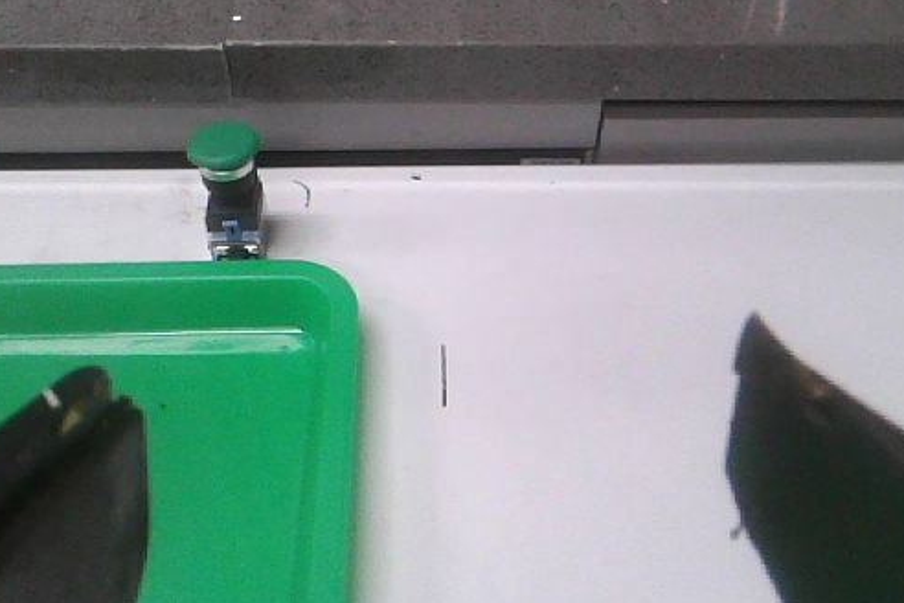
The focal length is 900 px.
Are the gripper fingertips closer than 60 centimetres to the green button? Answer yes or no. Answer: Yes.
